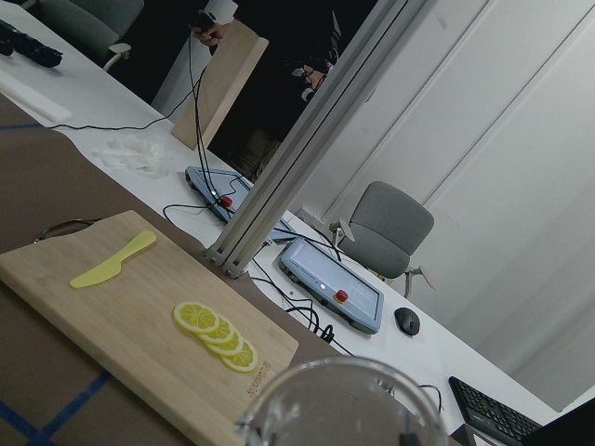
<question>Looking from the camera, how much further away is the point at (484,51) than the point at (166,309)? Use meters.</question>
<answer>1.694 metres</answer>
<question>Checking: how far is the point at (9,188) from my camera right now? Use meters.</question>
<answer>0.569 metres</answer>
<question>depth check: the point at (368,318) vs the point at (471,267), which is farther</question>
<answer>the point at (471,267)</answer>
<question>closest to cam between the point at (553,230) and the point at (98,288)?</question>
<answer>the point at (98,288)</answer>
